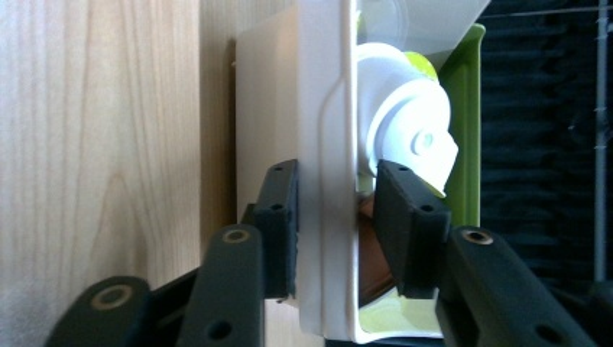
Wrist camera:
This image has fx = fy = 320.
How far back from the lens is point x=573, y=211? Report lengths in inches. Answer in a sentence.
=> Its depth is about 81.9 inches.
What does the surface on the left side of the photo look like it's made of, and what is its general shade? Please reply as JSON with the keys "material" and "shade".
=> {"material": "wood", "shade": "light brown"}
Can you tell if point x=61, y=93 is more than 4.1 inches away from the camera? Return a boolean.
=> false
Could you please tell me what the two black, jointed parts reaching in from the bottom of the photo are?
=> Gripper fingers
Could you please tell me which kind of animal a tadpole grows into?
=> A frog or toad
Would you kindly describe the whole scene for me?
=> A black gripper reaches in from the bottom, with its two fingers on either side of the pale wall of a container. Inside the container are a white rounded object and something brown, and one of its sides looks green. Light wood grain fills the left of the view, while the right side is mostly dark.
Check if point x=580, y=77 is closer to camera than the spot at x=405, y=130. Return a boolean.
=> false
